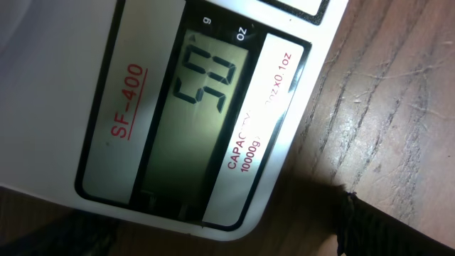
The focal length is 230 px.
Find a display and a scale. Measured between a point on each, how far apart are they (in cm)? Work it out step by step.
Display: at (210, 61), depth ≈ 7.0 cm
Scale: at (157, 88), depth ≈ 7.0 cm
Gap in the image plane ≈ 1.8 cm
Depth gap = 7.0 - 7.0 = 0.0 cm
Straight-line distance = √(gap in the image plane² + depth gap²) = √(1.8² + 0.0²) = 1.8 cm
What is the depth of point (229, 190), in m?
0.08
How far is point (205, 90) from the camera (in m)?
0.07
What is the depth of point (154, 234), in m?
0.10
